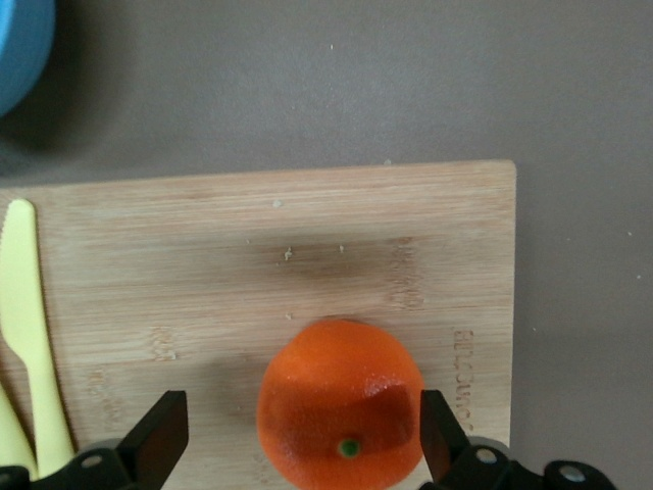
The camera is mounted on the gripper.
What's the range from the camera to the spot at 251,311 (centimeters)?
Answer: 19.6 cm
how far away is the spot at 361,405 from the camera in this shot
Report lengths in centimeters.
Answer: 15.0 cm
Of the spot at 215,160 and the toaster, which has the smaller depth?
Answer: not in view
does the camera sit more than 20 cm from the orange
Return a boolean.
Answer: false
